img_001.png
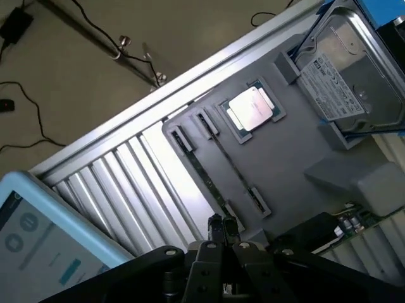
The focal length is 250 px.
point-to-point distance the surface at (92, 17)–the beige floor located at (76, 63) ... 22.9 centimeters
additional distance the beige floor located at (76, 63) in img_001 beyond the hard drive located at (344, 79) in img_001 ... 98.7 centimeters
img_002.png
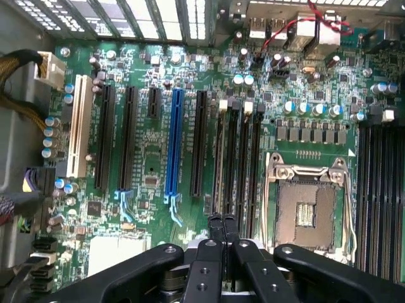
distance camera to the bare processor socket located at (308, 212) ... 21.3 centimeters
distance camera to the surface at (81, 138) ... 20.5 centimeters
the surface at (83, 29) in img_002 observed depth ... 20.7 centimeters
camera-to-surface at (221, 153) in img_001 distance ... 30.5 centimeters
